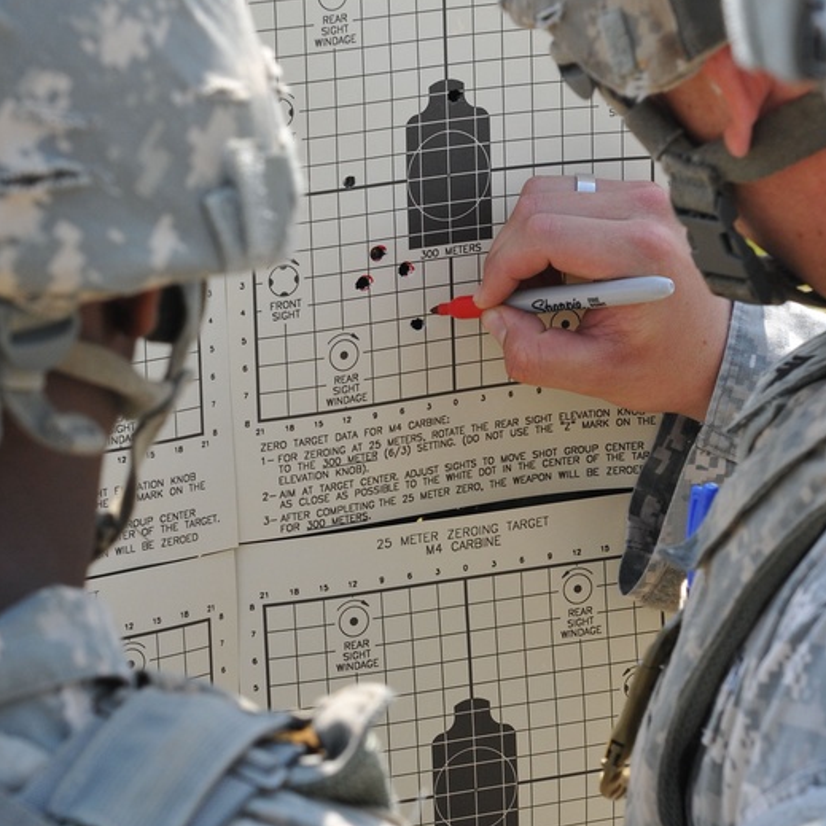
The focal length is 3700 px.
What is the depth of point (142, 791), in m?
1.255
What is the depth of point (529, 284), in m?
1.953
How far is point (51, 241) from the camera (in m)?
1.280
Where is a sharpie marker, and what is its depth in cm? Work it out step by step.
Position in the image: (570, 298)
Opposite edges: (432, 312), (672, 288)
Size in pixels = √((672 - 432)² + (312 - 288)²) = 241 px
True size ≈ 12.5 cm
Depth = focal length · true size / size in pixels = 3700 · 12.5 / 241 = 191.9 cm
